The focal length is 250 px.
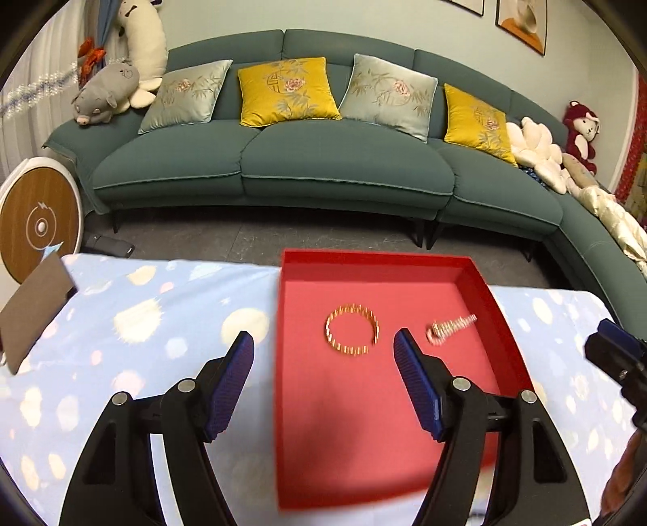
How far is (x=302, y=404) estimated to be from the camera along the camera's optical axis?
0.645 ft

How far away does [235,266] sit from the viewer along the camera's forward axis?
0.979ft

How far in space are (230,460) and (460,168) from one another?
3.235 ft

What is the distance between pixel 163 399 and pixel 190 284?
0.239 metres

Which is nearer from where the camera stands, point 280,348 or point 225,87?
point 280,348

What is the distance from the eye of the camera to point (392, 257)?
0.916 feet

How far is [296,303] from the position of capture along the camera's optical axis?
0.897 feet

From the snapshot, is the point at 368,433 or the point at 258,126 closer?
the point at 368,433

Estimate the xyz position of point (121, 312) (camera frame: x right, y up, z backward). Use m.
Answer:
(-0.246, -0.049, -0.227)

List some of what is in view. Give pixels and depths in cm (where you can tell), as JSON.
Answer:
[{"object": "red tray", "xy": [502, 324], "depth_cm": 22.3}, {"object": "gold bangle", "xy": [352, 335]}, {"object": "pearl necklace", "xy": [451, 327]}]

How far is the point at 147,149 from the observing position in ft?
2.226

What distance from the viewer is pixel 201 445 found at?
0.163ft

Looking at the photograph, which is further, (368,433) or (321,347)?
(321,347)

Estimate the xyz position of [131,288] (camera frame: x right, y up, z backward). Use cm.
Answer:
(-24.9, -2.2, -25.2)

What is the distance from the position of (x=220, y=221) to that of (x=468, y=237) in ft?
3.891

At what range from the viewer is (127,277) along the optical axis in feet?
0.861

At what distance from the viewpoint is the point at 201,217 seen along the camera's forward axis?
103.0 centimetres

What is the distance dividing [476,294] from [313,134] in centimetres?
73.8
